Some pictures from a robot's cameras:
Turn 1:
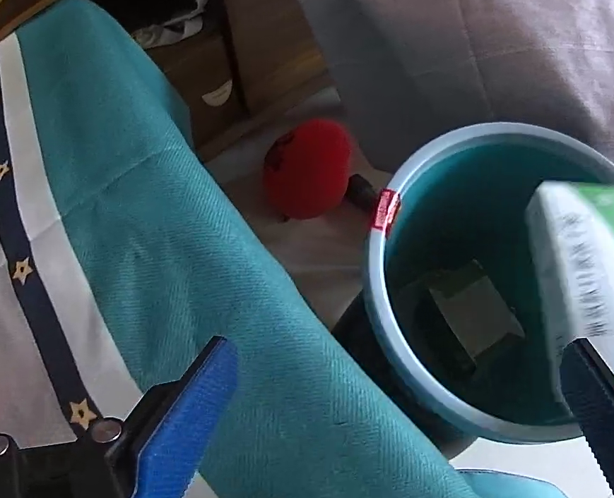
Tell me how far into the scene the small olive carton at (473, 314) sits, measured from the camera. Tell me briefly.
About 38.4cm.
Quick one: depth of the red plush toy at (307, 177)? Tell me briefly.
I'd say 65.7cm.
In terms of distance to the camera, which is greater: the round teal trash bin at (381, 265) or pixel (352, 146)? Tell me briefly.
My answer is pixel (352, 146).
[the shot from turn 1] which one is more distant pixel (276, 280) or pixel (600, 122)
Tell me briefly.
I think pixel (600, 122).
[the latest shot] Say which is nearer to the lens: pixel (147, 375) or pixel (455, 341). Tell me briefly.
The nearer one is pixel (147, 375).
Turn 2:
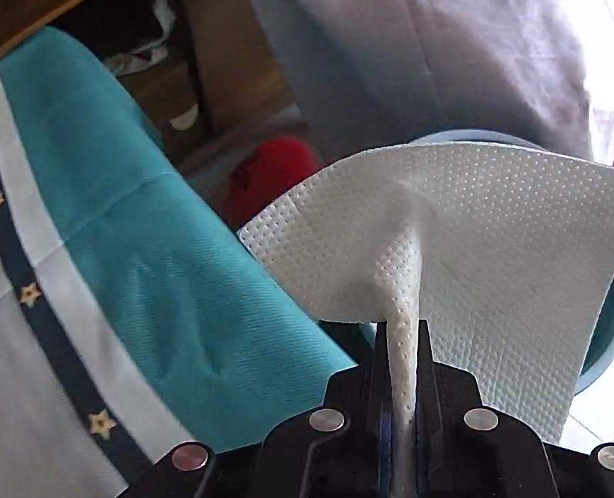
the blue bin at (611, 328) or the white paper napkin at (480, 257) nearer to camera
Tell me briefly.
Should be the white paper napkin.
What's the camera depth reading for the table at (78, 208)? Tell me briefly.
Approximately 24.8cm.
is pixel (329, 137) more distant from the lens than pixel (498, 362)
yes
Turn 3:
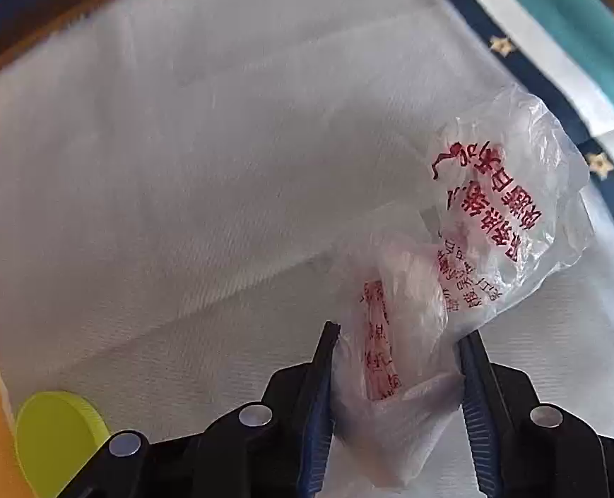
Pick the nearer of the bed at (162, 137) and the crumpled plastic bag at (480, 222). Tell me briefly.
Should be the crumpled plastic bag.
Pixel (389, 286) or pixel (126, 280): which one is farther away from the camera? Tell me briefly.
Pixel (126, 280) is deeper.
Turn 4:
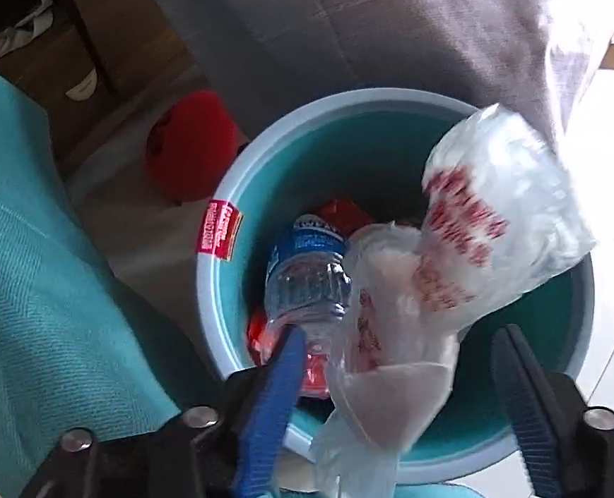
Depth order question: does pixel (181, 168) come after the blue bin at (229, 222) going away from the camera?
yes
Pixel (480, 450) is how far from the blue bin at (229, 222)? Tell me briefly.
That's roughly 18.5cm.
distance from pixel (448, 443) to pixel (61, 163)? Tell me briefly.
Looks like 57.9cm.
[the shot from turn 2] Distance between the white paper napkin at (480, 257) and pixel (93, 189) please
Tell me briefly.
Approximately 23.5cm.
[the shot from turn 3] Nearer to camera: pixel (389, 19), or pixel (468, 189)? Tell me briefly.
Pretty sure it's pixel (468, 189).
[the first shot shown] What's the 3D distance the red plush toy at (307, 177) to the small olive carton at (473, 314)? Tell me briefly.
Best guess: 35.9cm.
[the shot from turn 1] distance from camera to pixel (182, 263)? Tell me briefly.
Roughly 21.0cm from the viewpoint.
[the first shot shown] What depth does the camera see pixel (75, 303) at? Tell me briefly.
Roughly 20.6cm from the viewpoint.
